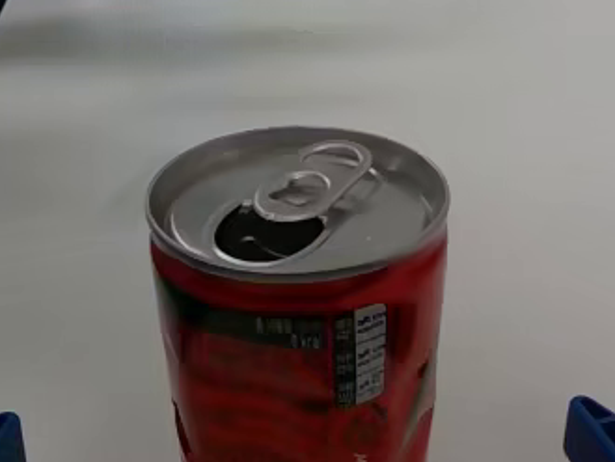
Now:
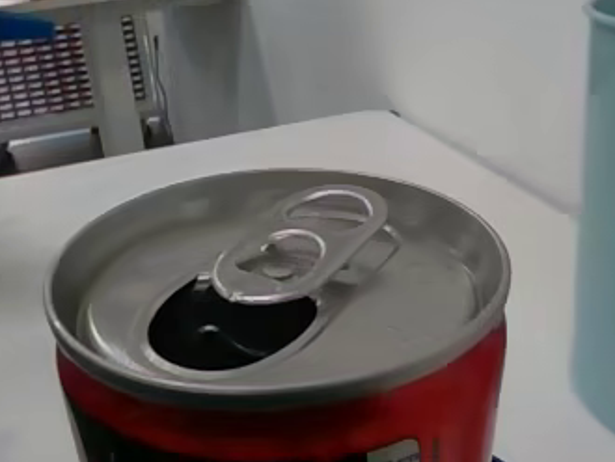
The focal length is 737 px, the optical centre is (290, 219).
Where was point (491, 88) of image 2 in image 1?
out of view
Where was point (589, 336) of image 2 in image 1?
out of view
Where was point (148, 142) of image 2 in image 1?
hidden
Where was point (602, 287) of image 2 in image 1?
out of view
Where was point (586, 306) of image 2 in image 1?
out of view
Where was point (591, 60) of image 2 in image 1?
out of view
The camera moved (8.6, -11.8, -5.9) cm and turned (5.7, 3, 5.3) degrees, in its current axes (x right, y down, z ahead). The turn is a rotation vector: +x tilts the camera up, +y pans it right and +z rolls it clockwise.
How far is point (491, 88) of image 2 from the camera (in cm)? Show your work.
Same point in image 1: out of view, so can't triangulate
Estimated depth ≈ 74.1 cm
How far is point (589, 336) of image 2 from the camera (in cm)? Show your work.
Same point in image 1: out of view, so can't triangulate
Estimated depth ≈ 40.8 cm
